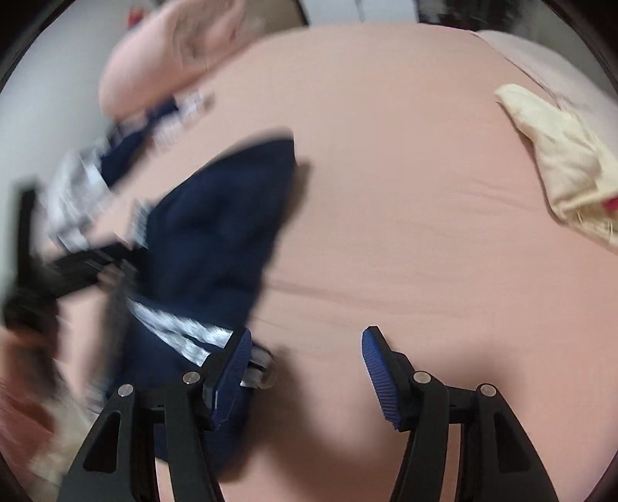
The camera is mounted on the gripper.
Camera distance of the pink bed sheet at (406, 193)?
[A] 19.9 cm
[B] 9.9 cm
A
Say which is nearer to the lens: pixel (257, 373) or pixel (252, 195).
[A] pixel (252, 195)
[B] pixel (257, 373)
B
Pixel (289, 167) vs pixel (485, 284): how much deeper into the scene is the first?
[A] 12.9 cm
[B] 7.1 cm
B
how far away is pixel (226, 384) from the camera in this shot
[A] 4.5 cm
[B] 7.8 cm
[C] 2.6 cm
B
